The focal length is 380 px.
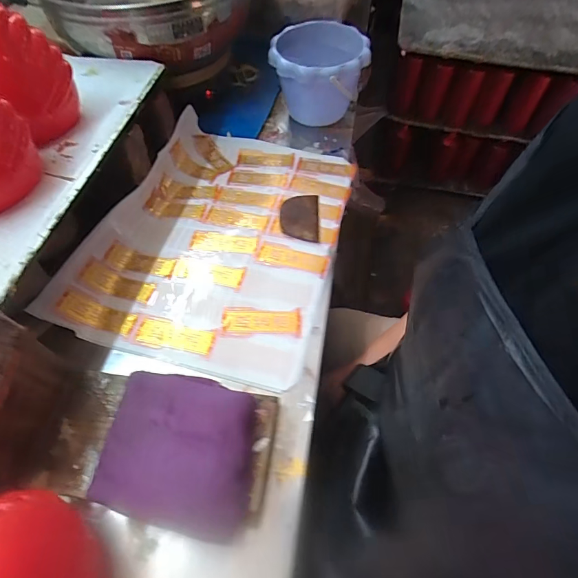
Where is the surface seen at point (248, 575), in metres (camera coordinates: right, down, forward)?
(-0.035, 0.244, 0.327)

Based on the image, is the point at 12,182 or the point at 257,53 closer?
the point at 12,182

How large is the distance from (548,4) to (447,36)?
16.20 inches

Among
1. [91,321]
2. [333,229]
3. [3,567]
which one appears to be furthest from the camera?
[333,229]

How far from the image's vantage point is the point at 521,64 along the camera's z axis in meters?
1.038

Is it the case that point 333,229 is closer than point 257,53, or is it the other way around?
point 333,229

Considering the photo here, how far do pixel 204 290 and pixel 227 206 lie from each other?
0.499ft

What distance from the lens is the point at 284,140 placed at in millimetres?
657

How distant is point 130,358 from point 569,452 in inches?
15.92

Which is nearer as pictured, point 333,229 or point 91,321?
point 91,321

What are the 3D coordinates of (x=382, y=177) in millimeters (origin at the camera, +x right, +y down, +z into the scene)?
(334, -395, 1365)

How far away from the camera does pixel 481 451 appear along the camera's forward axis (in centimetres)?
24.0

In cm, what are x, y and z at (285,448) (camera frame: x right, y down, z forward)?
(-0.4, 15.9, 38.2)

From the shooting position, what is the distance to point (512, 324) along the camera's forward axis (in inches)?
9.41

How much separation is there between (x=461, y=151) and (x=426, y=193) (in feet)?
0.557

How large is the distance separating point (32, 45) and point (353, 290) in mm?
894

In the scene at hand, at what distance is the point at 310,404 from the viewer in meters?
0.407

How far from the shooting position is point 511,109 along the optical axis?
1.166m

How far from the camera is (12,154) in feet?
1.237

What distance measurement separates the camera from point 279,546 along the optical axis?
33.7cm

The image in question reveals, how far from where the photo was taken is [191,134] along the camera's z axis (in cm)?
62.6

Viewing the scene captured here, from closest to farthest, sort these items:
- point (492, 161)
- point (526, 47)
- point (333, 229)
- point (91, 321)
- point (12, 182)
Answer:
point (12, 182) < point (91, 321) < point (333, 229) < point (526, 47) < point (492, 161)

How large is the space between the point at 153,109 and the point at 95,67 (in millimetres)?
106
